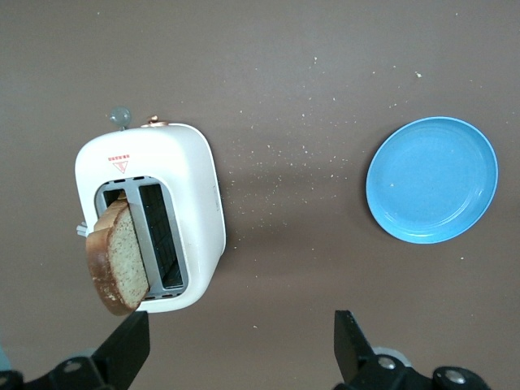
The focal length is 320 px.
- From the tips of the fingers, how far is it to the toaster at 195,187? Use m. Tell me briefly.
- Measured from the fingertips, the toaster at 195,187 is 0.220 metres away.
